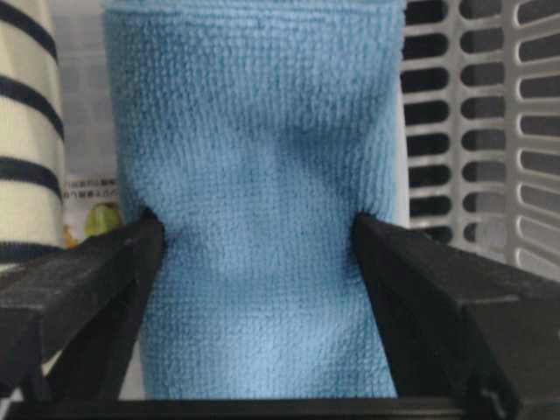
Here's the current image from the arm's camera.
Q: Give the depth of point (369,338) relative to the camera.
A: 163 mm
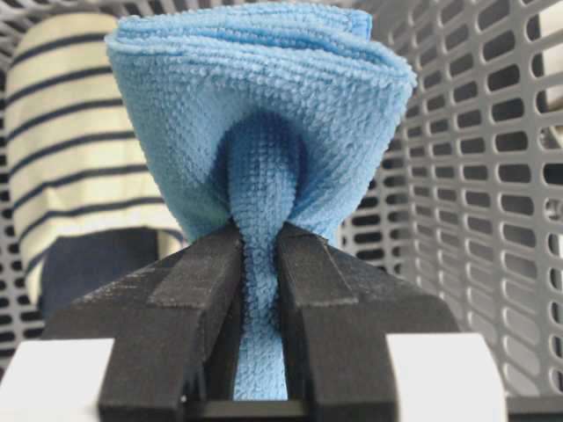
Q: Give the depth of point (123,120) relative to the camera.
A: 316 mm
